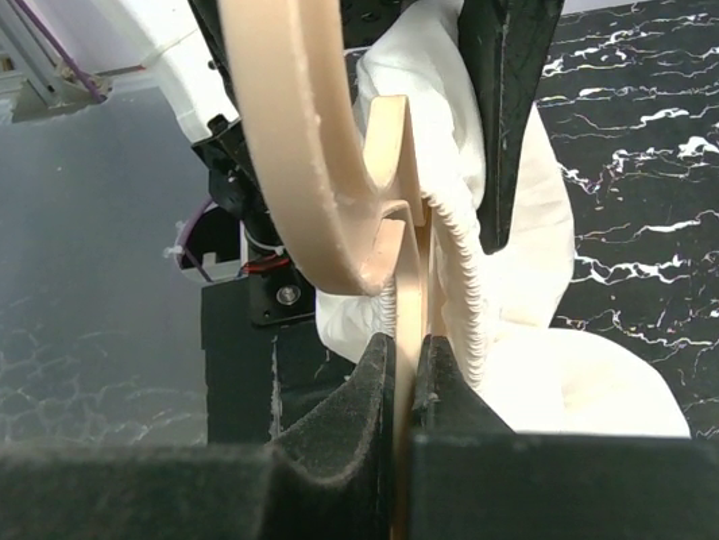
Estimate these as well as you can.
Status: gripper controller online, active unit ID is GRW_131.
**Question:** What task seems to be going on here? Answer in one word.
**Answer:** Hanging

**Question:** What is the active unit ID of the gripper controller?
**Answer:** The active unit ID is GRW_131.

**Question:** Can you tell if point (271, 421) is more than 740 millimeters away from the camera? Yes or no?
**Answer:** No.

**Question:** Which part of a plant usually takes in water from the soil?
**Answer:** The roots usually take in water from the soil.

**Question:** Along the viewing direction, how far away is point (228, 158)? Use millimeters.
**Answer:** 434

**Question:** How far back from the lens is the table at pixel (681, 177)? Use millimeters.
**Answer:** 523

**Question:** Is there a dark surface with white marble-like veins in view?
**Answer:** Yes, a black surface with white veins is on the right.

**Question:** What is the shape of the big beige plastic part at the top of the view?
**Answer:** A curved hook

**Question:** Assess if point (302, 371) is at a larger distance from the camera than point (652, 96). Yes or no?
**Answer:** No.

